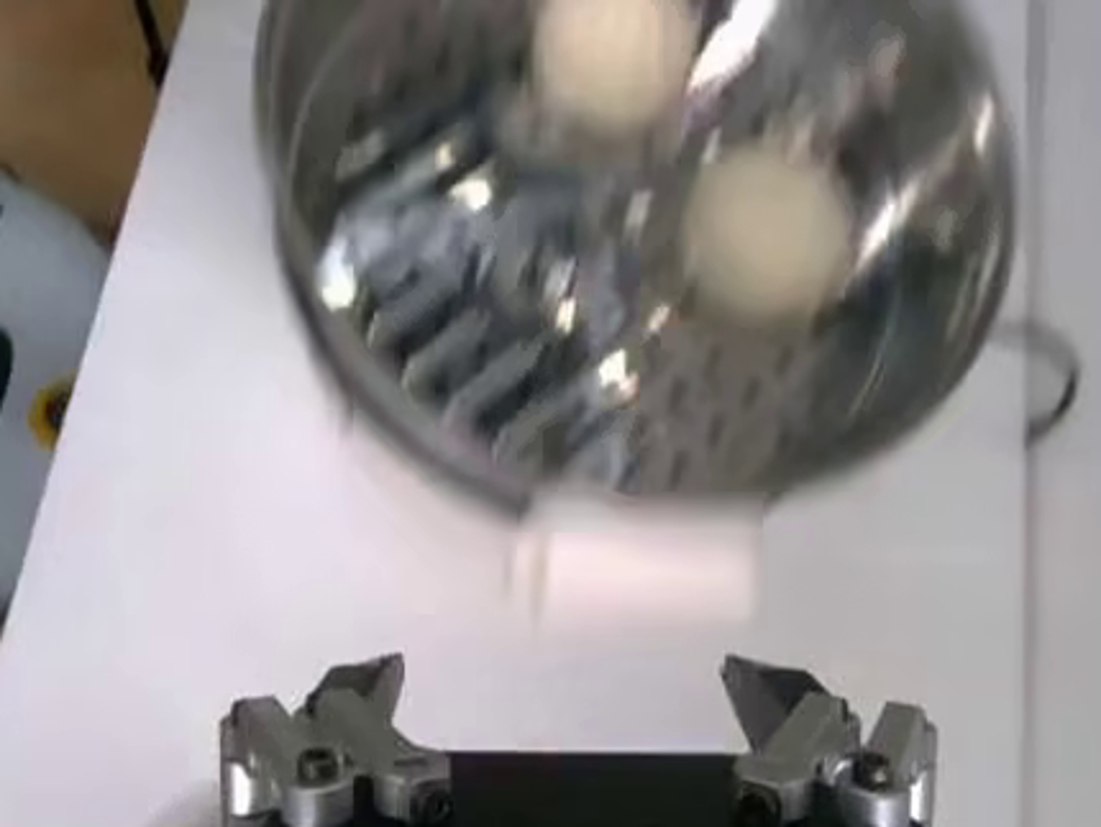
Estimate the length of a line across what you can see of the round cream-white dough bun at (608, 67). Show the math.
Actual span ≈ 6.8 cm
Edges: (533, 67), (690, 67)
Apparent span = 690 − 533 = 157 px
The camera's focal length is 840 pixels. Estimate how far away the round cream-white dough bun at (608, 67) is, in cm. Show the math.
Depth = focal length × actual span ÷ apparent span = 840 × 6.8 ÷ 157 = 36.4 cm
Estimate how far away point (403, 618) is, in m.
0.469
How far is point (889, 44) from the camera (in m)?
0.366
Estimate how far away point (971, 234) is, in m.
0.327
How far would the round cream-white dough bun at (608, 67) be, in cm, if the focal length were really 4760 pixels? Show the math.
Depth = focal length × actual span ÷ apparent span = 4760 × 6.8 ÷ 157 = 206.2 cm
